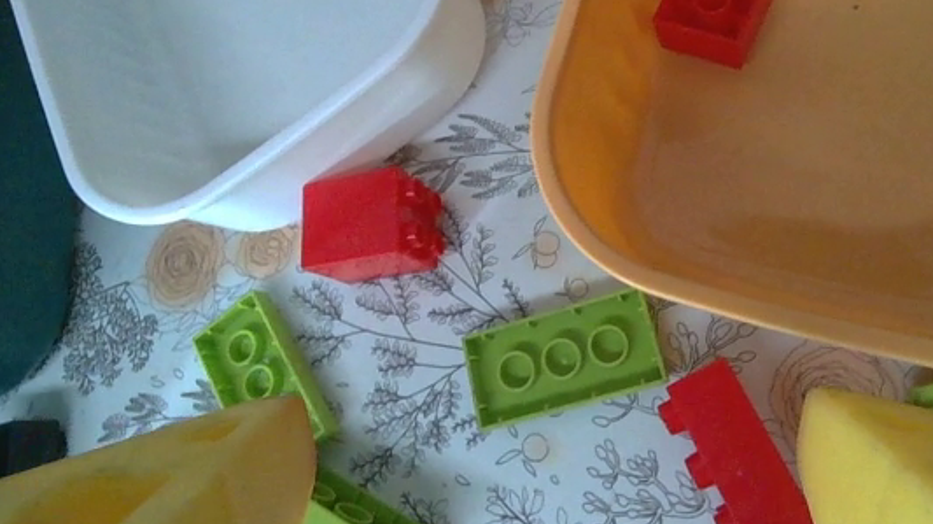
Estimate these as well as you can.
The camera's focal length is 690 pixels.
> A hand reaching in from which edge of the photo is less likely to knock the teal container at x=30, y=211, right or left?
Right.
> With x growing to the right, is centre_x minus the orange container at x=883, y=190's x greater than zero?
No.
